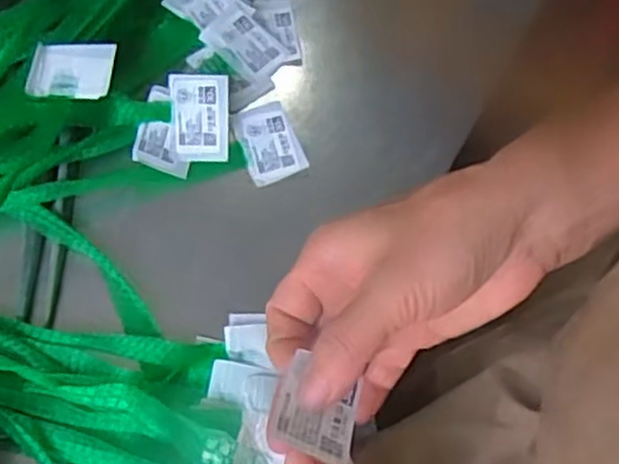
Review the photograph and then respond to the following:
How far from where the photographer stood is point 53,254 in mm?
480

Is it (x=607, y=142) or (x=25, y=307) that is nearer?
(x=607, y=142)

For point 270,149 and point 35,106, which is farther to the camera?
point 270,149

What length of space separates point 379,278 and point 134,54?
0.352 meters

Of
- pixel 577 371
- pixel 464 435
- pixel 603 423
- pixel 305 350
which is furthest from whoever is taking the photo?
pixel 464 435

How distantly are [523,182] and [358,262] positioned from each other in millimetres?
69

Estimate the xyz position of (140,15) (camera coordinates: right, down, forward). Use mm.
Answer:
(-127, -162, 548)

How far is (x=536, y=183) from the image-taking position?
27.8 centimetres

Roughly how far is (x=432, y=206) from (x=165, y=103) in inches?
11.27

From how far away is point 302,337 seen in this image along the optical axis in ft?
1.021

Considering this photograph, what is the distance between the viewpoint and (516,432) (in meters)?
0.340

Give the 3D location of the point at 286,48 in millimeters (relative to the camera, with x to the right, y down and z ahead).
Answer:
(-18, -139, 556)

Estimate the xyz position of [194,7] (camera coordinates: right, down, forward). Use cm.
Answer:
(-8.7, -17.0, 55.3)

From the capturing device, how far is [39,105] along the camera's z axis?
0.476m

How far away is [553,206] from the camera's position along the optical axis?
11.06 inches

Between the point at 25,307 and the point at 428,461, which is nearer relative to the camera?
the point at 428,461

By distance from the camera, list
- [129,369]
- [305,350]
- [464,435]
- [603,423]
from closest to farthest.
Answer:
[603,423]
[305,350]
[464,435]
[129,369]

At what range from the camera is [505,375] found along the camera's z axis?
0.361m

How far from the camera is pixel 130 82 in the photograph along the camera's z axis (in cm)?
53.8

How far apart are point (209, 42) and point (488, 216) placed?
0.335 metres

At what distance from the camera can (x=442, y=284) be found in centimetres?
27.0

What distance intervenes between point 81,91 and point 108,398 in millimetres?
222

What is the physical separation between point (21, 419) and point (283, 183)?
0.229 m
